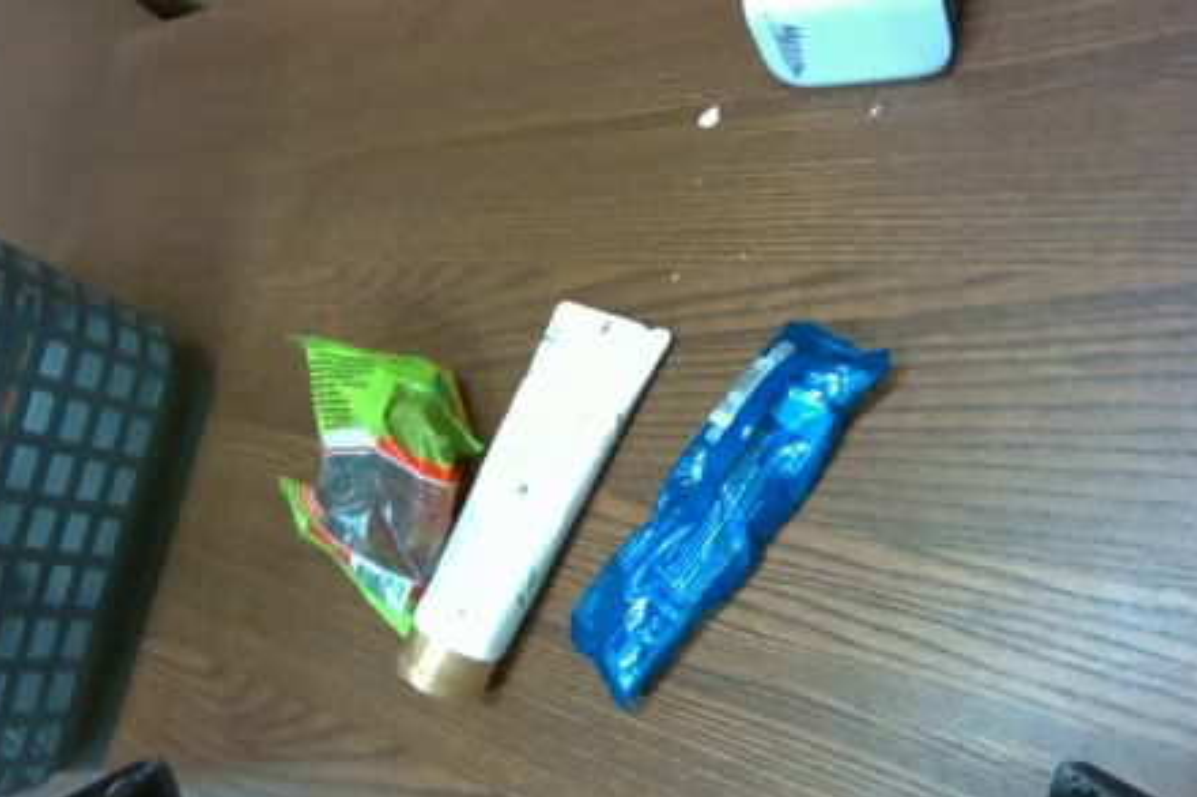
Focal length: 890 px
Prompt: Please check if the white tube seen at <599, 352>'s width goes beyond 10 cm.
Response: nope

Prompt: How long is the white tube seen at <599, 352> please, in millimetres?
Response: 214 mm

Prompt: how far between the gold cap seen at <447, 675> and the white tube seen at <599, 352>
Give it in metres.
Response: 0.181 m

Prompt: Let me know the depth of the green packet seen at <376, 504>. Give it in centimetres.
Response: 48.9 cm

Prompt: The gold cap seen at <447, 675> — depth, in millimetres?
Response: 438 mm

